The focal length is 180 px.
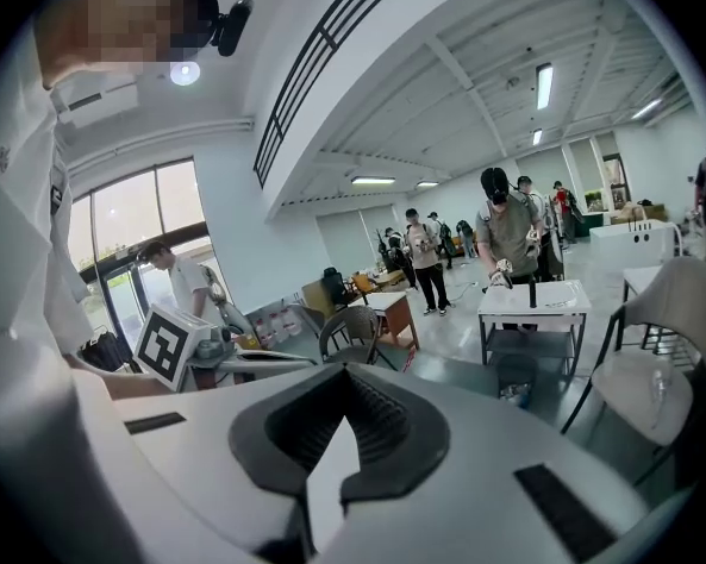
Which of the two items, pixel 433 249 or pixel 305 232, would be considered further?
pixel 305 232

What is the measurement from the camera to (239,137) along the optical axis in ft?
10.39

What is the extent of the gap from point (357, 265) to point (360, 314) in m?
3.77

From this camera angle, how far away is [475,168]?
13.289 ft

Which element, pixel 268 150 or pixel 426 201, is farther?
pixel 426 201

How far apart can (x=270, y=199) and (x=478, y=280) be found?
443.1cm

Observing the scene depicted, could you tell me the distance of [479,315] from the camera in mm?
1071

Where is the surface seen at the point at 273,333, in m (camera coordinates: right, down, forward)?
(-1.475, 0.971, 3.112)

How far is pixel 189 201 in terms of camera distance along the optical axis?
2884mm

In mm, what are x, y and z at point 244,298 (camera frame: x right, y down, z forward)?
(-2247, 348, 3389)

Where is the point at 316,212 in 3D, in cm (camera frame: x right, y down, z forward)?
(-95.0, -179.8, 438.7)

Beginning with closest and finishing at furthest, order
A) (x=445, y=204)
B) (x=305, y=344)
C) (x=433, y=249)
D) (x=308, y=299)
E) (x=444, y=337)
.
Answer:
1. (x=444, y=337)
2. (x=433, y=249)
3. (x=305, y=344)
4. (x=308, y=299)
5. (x=445, y=204)

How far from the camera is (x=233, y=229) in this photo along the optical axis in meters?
3.29

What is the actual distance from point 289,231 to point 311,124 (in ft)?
9.03

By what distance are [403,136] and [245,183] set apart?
11.151 ft

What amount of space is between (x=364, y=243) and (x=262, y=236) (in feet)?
9.34

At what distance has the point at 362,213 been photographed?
515.3 centimetres

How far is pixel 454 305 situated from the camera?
284.2 cm

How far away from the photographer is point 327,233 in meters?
4.58

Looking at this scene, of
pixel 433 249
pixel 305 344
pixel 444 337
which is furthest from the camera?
pixel 305 344

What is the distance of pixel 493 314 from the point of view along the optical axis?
39.03 inches

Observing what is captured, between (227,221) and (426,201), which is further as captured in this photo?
(426,201)

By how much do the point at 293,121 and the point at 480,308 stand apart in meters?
2.82
